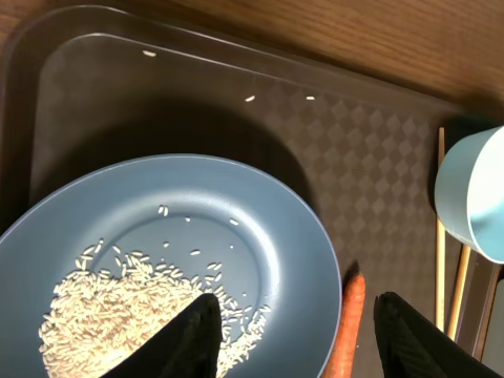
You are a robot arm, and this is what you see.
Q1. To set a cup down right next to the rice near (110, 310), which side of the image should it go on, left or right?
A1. left

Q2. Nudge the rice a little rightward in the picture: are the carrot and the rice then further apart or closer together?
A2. closer together

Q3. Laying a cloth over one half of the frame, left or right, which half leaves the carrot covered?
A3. right

